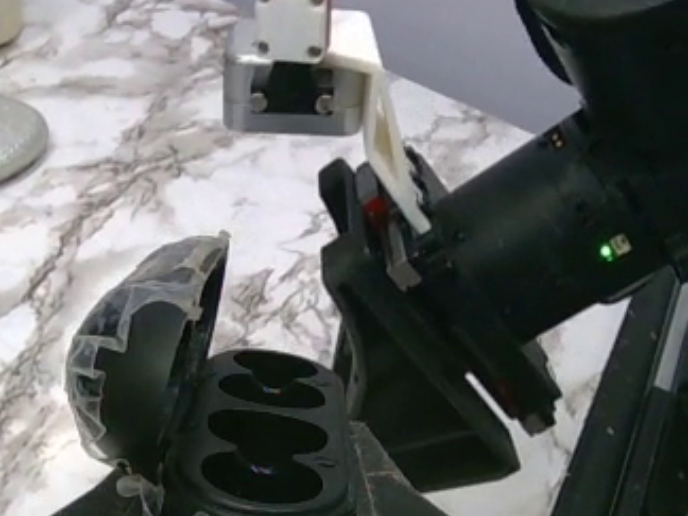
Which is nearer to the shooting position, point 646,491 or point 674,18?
point 674,18

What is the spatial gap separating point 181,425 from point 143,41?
2.094ft

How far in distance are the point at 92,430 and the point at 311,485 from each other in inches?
1.13

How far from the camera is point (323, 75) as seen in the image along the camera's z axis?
0.231 m

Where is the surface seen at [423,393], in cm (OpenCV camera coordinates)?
(2.5, 4.4, 26.7)

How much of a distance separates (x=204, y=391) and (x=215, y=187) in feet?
1.510

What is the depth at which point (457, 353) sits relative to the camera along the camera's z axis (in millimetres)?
261

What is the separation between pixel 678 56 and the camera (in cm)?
19.3

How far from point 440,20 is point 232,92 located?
1.817 feet

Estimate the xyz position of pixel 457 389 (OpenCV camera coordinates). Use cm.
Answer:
(3.6, 4.2, 26.4)

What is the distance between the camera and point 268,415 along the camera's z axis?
11.7 centimetres

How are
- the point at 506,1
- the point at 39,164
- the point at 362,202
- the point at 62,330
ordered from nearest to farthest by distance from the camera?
the point at 362,202 → the point at 62,330 → the point at 39,164 → the point at 506,1

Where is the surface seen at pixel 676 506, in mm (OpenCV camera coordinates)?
(176, 132, 438)

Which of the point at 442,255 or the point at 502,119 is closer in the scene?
the point at 442,255

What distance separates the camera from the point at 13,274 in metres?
0.466

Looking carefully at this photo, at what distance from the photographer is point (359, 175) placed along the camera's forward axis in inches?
10.84

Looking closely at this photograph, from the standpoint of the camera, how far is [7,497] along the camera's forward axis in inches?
14.15

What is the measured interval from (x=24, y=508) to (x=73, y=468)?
0.097 feet

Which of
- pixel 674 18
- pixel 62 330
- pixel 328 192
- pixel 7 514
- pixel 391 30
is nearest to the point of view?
pixel 674 18

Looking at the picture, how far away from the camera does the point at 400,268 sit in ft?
0.785

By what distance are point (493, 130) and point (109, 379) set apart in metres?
0.648

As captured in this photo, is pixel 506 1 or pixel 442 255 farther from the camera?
pixel 506 1

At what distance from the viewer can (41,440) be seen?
15.20 inches
